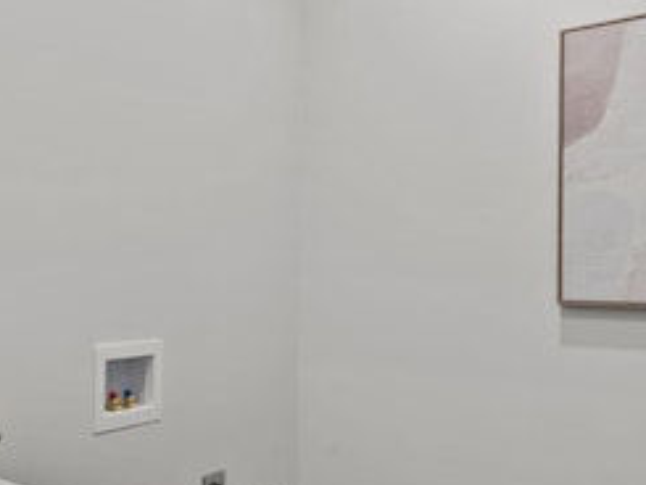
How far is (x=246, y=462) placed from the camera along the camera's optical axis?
2.33 m

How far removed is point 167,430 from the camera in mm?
1998

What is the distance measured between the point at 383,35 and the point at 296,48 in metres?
0.29

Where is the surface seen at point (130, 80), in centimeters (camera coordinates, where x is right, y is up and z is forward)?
(-49, 41, 191)

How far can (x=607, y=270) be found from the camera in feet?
7.12

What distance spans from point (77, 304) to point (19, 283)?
179mm

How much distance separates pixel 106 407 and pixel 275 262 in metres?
0.84

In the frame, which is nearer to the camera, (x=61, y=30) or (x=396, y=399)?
(x=61, y=30)

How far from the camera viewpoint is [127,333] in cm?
187

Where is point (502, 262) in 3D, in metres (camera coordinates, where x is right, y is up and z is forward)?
(0.47, -0.06, 2.32)

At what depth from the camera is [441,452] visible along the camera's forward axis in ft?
7.84

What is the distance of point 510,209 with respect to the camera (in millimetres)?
2313

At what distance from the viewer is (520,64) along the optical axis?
2.32 m

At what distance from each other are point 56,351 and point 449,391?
47.9 inches

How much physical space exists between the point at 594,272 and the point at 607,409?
36 centimetres

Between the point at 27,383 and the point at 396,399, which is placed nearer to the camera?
the point at 27,383

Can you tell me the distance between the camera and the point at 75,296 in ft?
5.63

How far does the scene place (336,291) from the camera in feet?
8.38

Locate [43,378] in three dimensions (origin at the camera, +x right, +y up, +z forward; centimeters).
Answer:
(-63, -31, 163)

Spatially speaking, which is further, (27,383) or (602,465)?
(602,465)

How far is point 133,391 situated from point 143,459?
0.59 ft
